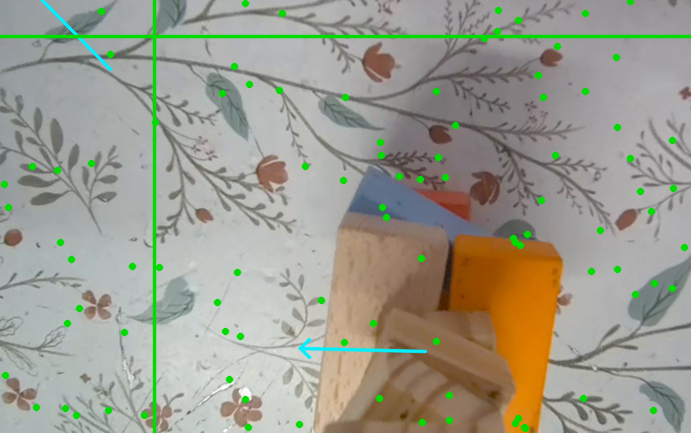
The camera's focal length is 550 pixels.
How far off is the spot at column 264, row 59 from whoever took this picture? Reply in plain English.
Looks like 0.192 meters.
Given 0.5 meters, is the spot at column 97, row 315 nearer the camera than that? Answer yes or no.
Yes
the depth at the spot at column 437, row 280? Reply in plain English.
0.142 meters, roughly.
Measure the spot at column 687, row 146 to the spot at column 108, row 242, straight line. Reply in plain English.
Approximately 0.215 meters.
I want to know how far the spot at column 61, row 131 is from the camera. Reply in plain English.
Roughly 0.210 meters from the viewpoint.
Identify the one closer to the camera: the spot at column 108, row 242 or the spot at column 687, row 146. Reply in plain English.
The spot at column 687, row 146 is nearer.
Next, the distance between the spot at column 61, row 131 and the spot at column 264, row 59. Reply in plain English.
It's about 0.080 meters.
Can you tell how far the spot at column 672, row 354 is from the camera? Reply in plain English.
Around 0.198 meters.
